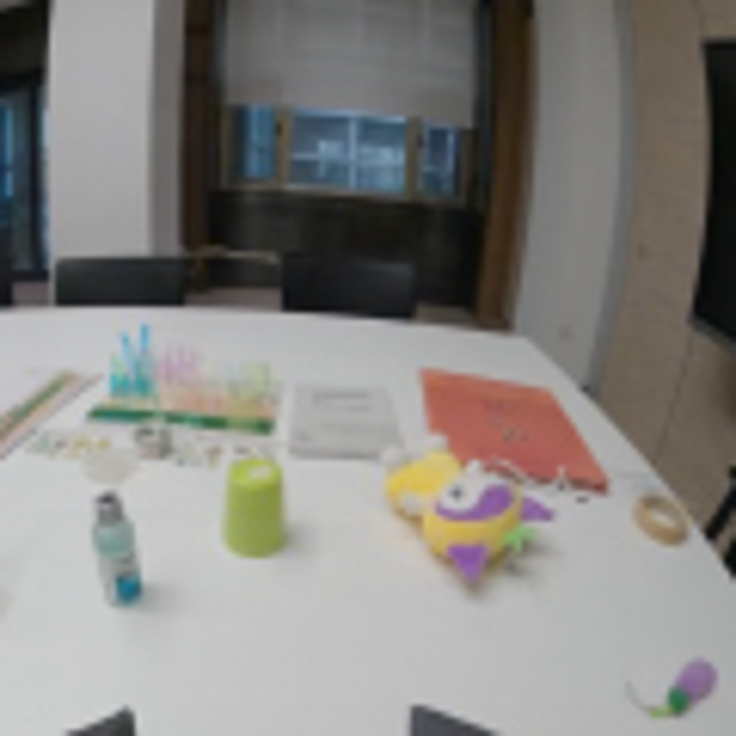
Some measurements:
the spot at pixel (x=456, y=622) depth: 494 millimeters
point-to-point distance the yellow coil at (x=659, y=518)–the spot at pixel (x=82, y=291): 1829 millimeters
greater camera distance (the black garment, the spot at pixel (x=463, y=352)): not in the image
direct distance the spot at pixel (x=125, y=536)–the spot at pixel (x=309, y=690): 215 millimeters
